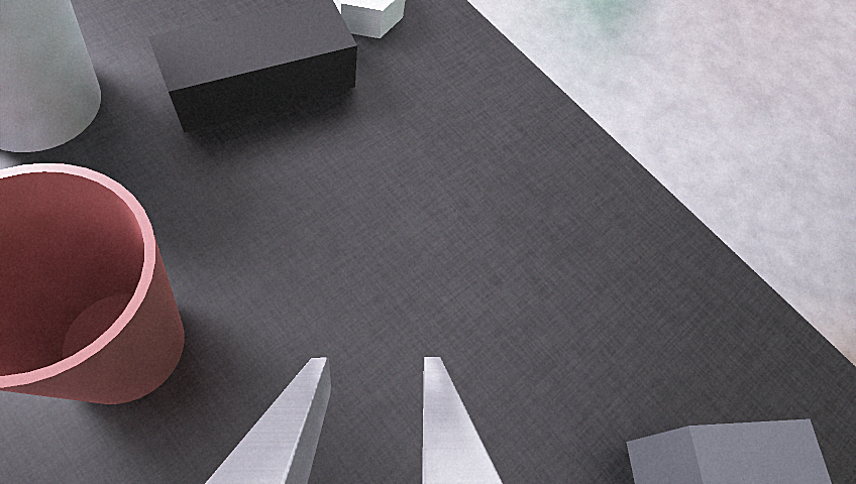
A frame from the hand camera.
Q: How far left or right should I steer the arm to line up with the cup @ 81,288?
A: Left: 126 millimeters
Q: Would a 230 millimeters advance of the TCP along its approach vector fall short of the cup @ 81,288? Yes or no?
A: No
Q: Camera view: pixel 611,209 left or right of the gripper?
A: Right
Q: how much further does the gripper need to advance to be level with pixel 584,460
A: Around 104 millimeters
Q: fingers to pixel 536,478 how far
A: Around 157 millimeters
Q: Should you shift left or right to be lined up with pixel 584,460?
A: Right
